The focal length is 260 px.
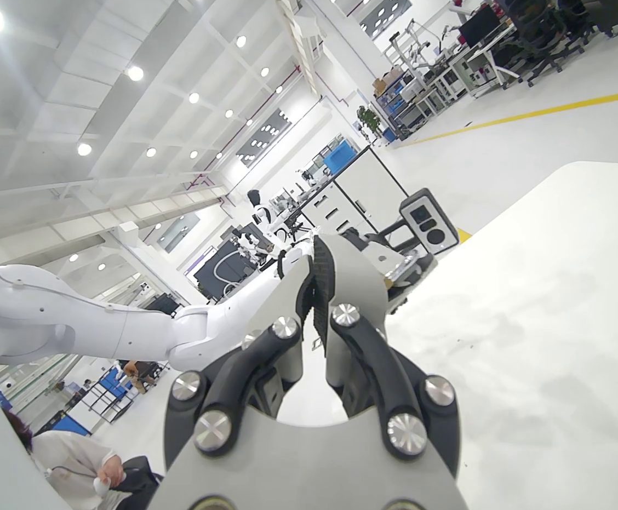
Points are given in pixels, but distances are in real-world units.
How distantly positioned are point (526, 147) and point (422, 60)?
184.03 inches

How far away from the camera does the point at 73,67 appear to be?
248.4 cm

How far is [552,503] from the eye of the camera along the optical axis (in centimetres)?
17.4

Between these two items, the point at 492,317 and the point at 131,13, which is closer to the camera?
the point at 492,317

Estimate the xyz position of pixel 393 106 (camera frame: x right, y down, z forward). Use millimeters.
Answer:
(1911, -3338, 5783)

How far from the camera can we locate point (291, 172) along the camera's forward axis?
622.7 cm

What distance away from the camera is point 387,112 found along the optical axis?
5817mm

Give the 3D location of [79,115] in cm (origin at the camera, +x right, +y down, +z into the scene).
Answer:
(-292.4, -177.9, 298.4)

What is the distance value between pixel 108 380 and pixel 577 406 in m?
6.109

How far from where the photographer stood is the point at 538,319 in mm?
302

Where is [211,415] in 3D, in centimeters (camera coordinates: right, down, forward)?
(-2.4, 4.1, 6.3)

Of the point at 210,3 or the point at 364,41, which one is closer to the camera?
the point at 210,3

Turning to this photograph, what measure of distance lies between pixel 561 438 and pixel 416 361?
19.7 centimetres

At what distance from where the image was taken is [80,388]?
418.9 centimetres

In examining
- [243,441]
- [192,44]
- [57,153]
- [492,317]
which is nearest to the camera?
[243,441]

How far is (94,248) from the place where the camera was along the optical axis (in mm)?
4664

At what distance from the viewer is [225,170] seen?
6475mm

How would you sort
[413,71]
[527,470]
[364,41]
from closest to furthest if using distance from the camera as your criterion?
1. [527,470]
2. [364,41]
3. [413,71]

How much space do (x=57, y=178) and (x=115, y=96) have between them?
4.856 feet

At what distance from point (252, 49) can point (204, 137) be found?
2.010 meters

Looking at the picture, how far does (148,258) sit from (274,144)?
3754 millimetres

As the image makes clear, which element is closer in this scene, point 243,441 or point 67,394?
point 243,441

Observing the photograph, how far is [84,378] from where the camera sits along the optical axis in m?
4.276
